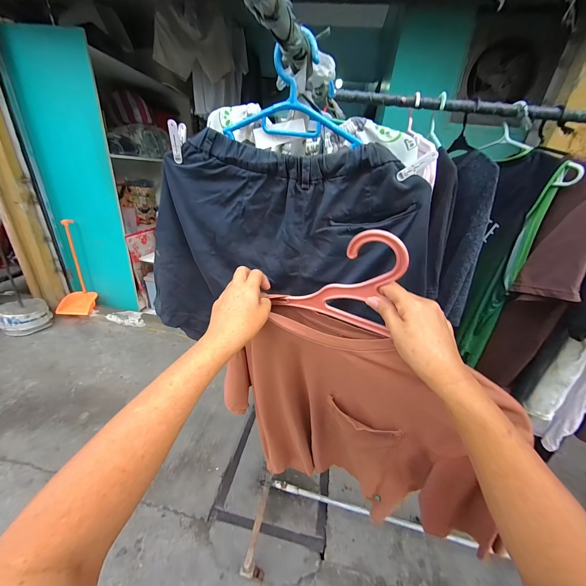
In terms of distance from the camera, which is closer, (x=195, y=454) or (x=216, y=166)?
(x=216, y=166)

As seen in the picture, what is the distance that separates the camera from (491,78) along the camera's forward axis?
1296mm

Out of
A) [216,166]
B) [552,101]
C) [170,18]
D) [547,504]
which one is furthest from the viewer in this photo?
[170,18]

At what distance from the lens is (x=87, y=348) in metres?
1.868

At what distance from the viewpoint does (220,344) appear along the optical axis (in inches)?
11.39

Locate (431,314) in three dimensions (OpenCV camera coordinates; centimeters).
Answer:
(14.4, 2.2, 26.2)

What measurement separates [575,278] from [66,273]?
2.963m

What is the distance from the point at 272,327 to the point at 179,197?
0.873 ft

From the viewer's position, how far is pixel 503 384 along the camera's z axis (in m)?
0.672

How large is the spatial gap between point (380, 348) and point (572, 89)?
1770 mm

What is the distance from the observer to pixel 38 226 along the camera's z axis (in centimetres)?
190.9

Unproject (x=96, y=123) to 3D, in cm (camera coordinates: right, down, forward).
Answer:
(-142.7, -122.7, 182.3)

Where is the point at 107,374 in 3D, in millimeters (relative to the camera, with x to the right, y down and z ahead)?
(-1271, 556, 1721)

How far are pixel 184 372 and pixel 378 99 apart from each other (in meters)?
0.721

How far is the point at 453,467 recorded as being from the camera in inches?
13.08

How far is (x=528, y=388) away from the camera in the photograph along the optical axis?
648mm

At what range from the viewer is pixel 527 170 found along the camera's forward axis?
0.552m

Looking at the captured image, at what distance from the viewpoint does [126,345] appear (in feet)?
6.348

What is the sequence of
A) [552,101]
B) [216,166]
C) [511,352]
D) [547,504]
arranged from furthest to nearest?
[552,101], [511,352], [216,166], [547,504]

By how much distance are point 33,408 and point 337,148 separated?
2087 millimetres

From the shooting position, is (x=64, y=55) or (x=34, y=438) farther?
(x=64, y=55)

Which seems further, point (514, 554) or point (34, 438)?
point (34, 438)

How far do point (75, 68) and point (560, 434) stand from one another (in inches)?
115.67
